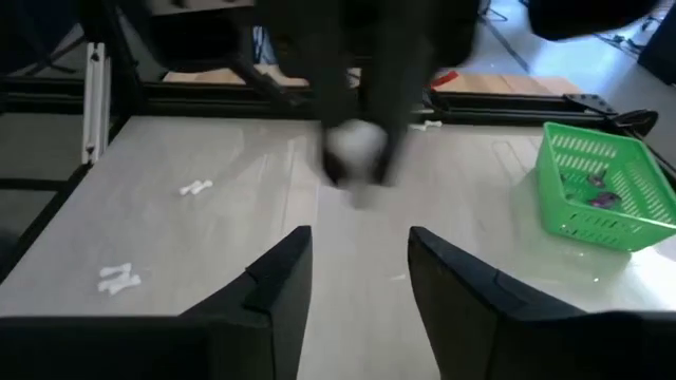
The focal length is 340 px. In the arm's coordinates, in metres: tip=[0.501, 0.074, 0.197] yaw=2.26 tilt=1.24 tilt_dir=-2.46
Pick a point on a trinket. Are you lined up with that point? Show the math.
Trinket: pixel (354, 143)
Spot straight below the gripper: (369, 245)
Gap right in the image ≈ -0.008 m
Gap up in the image ≈ -0.011 m, after correcting for the viewing angle (in raw pixels, the point is above the landing spot)
Image right, in the arm's axes = (cos(yaw), sin(yaw)) = (cos(2.26), sin(2.26)) = (-0.636, 0.772)
Image up, in the arm's axes = (-sin(yaw), cos(yaw)) = (-0.772, -0.636)
Move = gap right * image right + gap up * image up = -0.008 * (-0.636, 0.772) + (-0.011) * (-0.772, -0.636) = (0.014, 0.001) m
Target = tip + move = (0.501, 0.074) + (0.014, 0.001) = (0.515, 0.075) m
Length of the move = sqrt(0.014^2 + 0.001^2) = 0.014 m
Lined up (within 0.02 m)? 0.014 < 0.02, so yes
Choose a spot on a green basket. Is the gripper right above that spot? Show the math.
Green basket: pixel (597, 190)
Spot straight below the gripper: (369, 245)
Gap right in the image ≈ 0.315 m
Gap up in the image ≈ 0.250 m
Image right, in the arm's axes = (cos(yaw), sin(yaw)) = (cos(2.26), sin(2.26)) = (-0.636, 0.772)
Image up, in the arm's axes = (-sin(yaw), cos(yaw)) = (-0.772, -0.636)
Move = gap right * image right + gap up * image up = 0.315 * (-0.636, 0.772) + 0.250 * (-0.772, -0.636) = (-0.393, 0.084) m
Target = tip + move = (0.501, 0.074) + (-0.393, 0.084) = (0.108, 0.158) m
Length of the move = sqrt((-0.393)^2 + 0.084^2) = 0.402 m
Lined up (within 0.02 m)? 0.402 >= 0.02, so no
